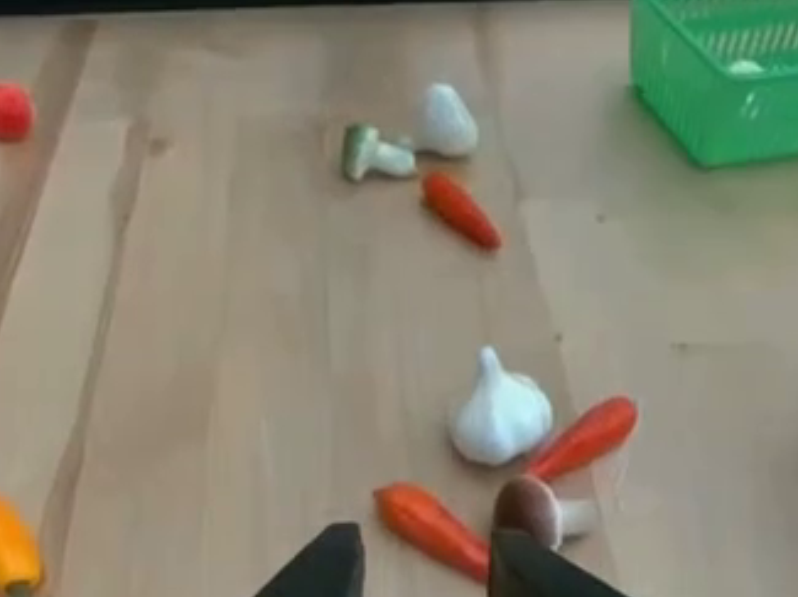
Prompt: How should I move, left or right, to get my gripper in line with the smaller garlic bulb at <502, 411>?
(A) right
(B) left
Response: A

Prompt: Should the hand be moved left or right to match up with the red pepper at <580, 436>?
(A) right
(B) left
Response: A

Prompt: If we only count the gripper's forward direction, how far is the smaller garlic bulb at <502, 411> from the fingertips?
(A) 1643 mm
(B) 764 mm
(C) 355 mm
(D) 165 mm
Response: D

Prompt: Along the approach direction, how far is the red pepper at <580, 436> past the fingertips?
(A) 172 mm
(B) 57 mm
(C) 99 mm
Response: A

